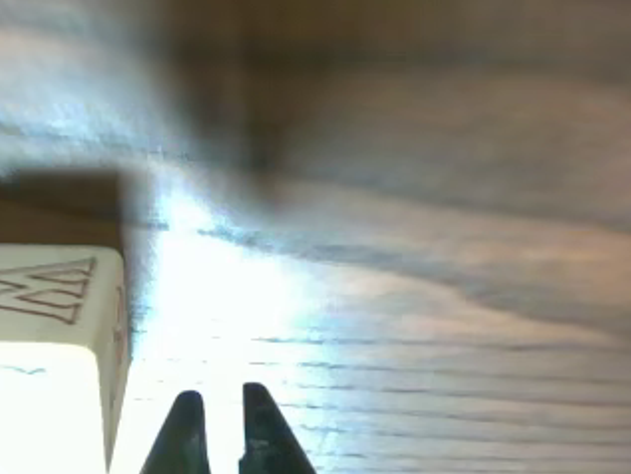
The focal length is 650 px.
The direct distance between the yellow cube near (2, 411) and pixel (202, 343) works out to 1.7 inches.
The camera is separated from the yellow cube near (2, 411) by 3.6 inches.
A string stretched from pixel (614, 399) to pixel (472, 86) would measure 3.0 inches.
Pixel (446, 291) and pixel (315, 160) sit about 1.5 inches from each other.
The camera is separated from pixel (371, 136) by 4.4 inches.
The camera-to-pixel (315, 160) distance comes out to 4.5 inches.
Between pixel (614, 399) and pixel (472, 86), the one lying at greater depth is pixel (614, 399).
